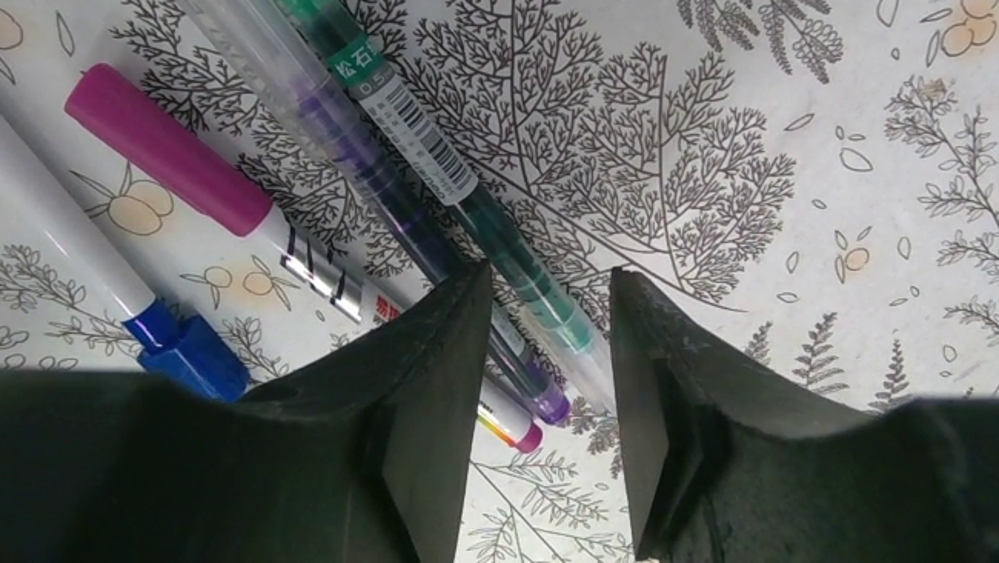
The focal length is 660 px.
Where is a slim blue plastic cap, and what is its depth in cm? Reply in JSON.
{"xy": [189, 356], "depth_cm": 15.3}
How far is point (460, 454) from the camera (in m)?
0.12
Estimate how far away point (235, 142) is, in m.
0.14
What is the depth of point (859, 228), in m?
0.18
